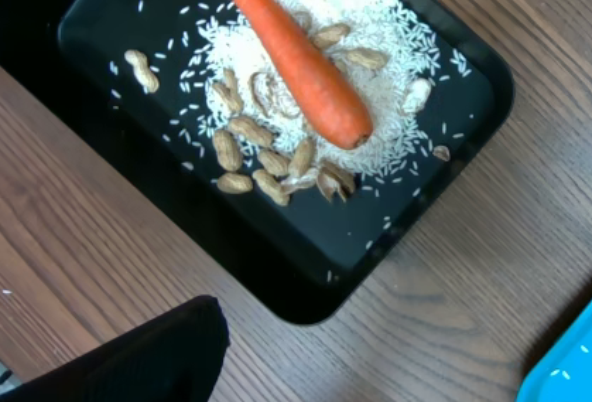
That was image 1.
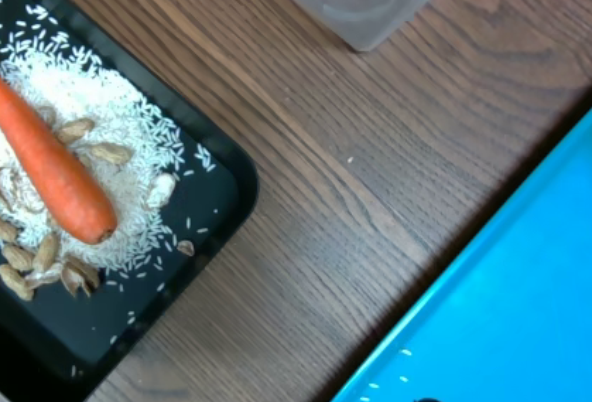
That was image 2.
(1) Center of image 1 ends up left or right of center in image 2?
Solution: Left.
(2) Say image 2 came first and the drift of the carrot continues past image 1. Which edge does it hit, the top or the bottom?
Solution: The top.
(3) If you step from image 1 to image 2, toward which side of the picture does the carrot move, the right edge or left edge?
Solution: Left edge.
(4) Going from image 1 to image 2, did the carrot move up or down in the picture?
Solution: Down.
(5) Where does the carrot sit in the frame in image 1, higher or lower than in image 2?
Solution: Higher.
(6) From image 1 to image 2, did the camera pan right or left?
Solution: Right.
